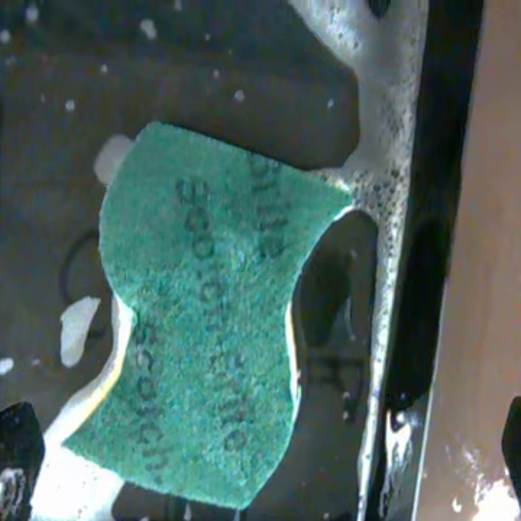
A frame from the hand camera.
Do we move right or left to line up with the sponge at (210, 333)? left
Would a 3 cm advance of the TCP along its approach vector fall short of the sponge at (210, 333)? yep
